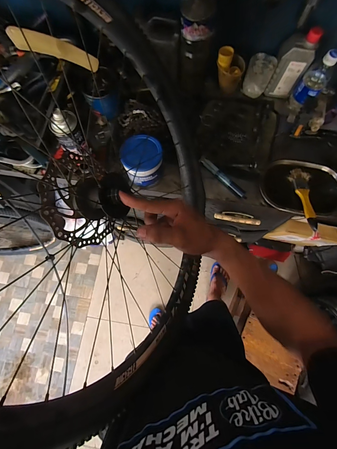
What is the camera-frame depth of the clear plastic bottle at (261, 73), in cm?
67.7
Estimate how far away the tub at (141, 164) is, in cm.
60.7
